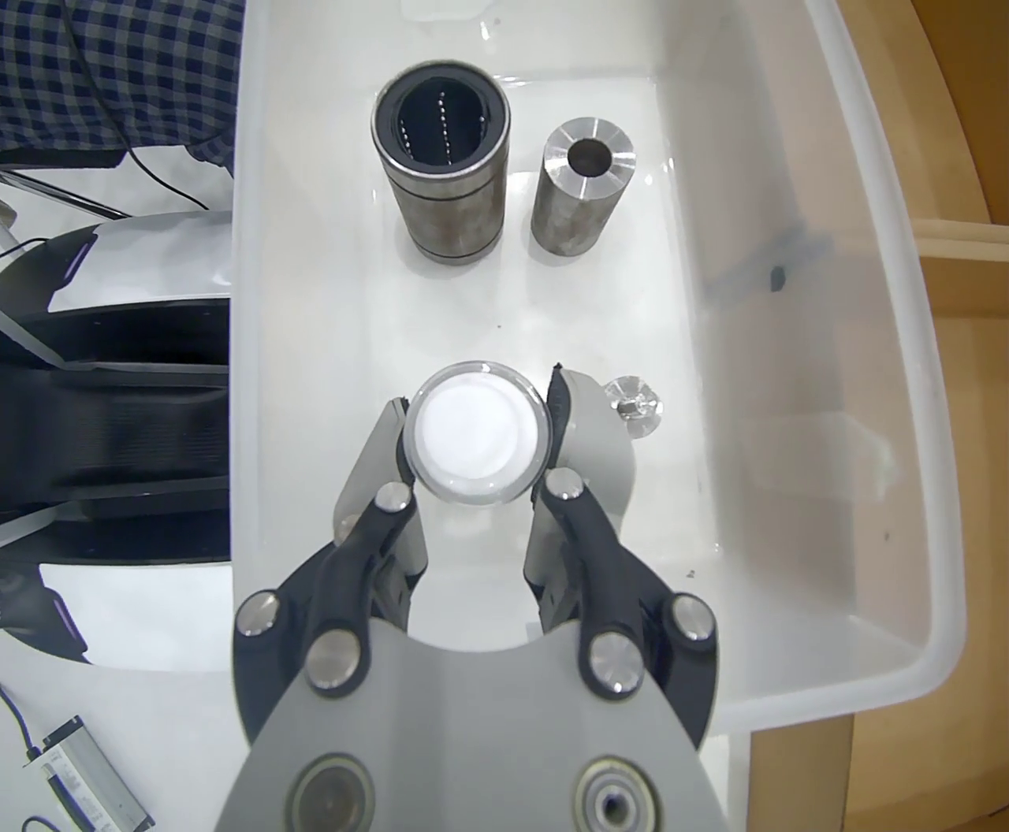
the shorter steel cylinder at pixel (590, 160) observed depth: 6 in.
